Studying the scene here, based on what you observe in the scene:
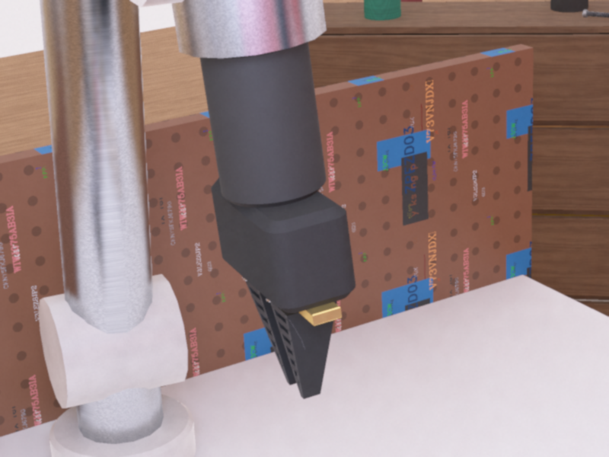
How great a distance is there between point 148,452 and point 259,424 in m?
0.137

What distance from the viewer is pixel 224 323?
1.386 metres

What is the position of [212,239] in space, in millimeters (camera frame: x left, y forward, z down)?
(87, 1351, 10)

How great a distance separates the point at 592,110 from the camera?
2233mm

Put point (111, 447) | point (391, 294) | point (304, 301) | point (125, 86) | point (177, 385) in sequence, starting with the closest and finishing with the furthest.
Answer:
point (304, 301) → point (125, 86) → point (111, 447) → point (177, 385) → point (391, 294)

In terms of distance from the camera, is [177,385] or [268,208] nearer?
[268,208]

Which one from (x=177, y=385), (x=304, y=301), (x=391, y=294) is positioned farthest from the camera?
(x=391, y=294)

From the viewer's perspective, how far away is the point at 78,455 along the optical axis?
1.189 metres

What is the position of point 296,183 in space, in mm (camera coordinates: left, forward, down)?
(4, 696, -22)

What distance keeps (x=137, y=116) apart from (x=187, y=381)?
0.371 metres

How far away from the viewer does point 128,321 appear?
116.0cm

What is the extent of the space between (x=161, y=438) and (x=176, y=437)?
1.3 centimetres

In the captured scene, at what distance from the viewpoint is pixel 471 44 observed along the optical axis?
223.0cm

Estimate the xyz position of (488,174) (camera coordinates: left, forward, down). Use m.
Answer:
(-0.193, 1.507, -0.056)

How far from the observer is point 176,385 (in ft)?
4.496

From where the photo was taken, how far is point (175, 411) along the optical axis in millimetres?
1250

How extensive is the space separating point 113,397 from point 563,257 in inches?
50.67

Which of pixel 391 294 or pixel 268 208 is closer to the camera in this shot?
pixel 268 208

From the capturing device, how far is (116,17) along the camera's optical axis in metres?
1.035

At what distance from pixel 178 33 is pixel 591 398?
0.746 metres

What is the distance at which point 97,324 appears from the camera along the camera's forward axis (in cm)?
115.7

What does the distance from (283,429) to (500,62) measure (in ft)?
1.491

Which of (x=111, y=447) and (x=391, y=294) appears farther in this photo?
(x=391, y=294)
